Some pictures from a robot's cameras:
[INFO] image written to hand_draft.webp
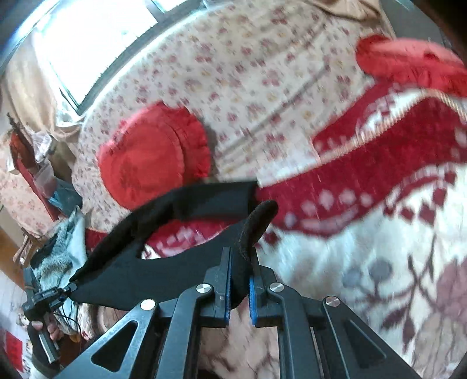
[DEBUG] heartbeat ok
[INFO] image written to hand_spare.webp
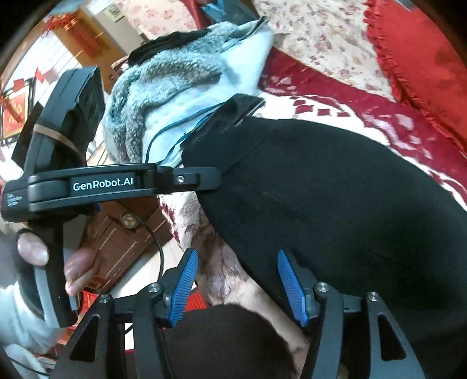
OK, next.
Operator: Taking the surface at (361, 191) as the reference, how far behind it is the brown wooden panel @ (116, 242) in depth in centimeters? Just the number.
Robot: 55.5
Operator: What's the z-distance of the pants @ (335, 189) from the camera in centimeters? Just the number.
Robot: 11.5
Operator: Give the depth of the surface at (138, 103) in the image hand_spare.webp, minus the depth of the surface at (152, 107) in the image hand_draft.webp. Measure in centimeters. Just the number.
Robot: -12.2
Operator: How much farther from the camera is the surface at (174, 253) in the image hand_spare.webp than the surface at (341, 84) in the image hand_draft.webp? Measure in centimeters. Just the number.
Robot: 43.2
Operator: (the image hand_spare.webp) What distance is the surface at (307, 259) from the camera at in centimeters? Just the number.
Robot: 10.7
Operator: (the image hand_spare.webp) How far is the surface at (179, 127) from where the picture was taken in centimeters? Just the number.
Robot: 29.9
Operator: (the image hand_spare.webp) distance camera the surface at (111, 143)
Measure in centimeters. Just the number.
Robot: 35.3
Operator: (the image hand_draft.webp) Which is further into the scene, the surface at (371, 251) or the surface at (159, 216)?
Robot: surface at (159, 216)
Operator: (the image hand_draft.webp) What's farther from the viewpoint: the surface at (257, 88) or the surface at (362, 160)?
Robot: surface at (257, 88)
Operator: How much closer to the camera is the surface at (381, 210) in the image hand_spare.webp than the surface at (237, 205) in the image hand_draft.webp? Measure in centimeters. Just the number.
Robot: 18.6
